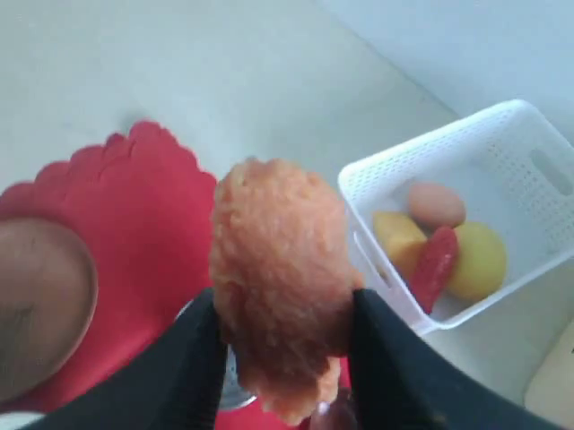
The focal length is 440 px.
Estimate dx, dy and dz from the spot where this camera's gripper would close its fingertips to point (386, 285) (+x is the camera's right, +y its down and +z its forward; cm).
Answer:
(7.9, 3.7, 23.6)

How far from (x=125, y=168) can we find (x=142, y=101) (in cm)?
9.6

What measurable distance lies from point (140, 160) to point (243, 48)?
20.6cm

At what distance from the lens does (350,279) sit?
111mm

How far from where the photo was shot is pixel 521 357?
0.39m

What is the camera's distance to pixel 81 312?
0.38 metres

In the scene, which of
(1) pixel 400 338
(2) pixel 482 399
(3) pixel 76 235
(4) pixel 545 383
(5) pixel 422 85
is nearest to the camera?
(2) pixel 482 399

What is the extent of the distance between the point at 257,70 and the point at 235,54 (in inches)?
1.53

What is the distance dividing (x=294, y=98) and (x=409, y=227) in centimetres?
21.6

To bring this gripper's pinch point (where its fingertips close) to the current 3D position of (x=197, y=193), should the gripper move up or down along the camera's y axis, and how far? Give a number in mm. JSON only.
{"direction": "up", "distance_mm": 37}

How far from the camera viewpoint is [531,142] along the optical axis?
17.00 inches

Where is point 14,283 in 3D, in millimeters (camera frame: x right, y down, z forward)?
(-236, 75, 390)

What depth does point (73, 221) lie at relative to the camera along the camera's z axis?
16.78 inches

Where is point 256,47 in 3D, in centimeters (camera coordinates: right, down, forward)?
(-3.6, -19.2, 56.6)

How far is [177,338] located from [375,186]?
35.6cm

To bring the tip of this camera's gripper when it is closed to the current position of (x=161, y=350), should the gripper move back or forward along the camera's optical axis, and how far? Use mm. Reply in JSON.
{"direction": "back", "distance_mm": 36}

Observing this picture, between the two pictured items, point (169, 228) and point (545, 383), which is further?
point (169, 228)

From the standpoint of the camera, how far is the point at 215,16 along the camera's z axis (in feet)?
1.93

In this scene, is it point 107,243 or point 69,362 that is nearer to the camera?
point 69,362

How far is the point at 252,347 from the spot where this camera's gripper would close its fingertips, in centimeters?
1.7

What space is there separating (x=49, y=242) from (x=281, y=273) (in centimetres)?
37.3

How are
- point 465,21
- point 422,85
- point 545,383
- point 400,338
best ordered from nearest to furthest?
point 400,338
point 545,383
point 465,21
point 422,85

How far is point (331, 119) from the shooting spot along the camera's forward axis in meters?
0.52

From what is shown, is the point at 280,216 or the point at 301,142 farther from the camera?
the point at 301,142

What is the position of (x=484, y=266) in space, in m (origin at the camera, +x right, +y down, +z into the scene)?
(0.168, 0.058, 0.376)

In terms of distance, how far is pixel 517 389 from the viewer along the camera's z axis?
1.237 ft

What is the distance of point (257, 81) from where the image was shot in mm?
537
